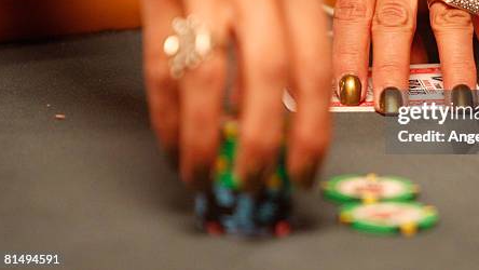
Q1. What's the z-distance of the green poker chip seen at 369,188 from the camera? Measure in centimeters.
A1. 62.7cm

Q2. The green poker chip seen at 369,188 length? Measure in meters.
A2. 0.039m

